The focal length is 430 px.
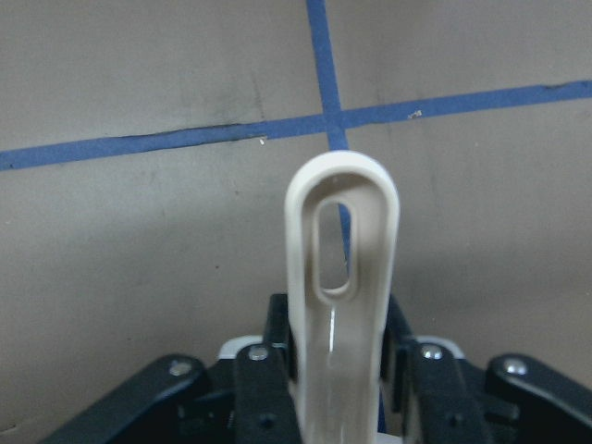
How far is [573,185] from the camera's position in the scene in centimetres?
23.6

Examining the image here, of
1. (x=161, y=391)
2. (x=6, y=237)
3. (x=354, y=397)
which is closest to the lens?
(x=161, y=391)

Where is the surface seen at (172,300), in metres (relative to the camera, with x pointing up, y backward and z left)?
(-0.042, -0.225, 0.067)

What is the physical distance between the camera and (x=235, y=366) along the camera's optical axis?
10.4cm

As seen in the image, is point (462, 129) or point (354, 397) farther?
point (462, 129)

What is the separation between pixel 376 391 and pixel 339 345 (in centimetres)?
2.0

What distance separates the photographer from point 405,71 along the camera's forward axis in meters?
0.233

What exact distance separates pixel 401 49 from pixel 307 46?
52mm

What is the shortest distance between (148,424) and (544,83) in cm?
25.2

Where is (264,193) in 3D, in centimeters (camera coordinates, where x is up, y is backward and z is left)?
(1.5, -22.9, 1.9)

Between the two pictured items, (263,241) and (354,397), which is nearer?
(354,397)

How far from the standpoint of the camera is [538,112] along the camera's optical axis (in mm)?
236

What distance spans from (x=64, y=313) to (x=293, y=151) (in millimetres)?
147

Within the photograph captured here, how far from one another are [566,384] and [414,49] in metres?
0.189

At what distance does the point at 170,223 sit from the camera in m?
0.226

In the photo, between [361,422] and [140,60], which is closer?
[361,422]

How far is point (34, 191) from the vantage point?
0.734 feet

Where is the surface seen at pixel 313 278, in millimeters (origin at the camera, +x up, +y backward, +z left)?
(-19, -143, -4)

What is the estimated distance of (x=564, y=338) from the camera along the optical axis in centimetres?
23.3

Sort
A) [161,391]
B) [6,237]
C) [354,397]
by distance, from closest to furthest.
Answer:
[161,391] < [354,397] < [6,237]

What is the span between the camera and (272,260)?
0.228m

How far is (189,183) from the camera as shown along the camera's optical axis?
22.7cm

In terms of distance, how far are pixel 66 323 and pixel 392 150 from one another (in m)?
0.195
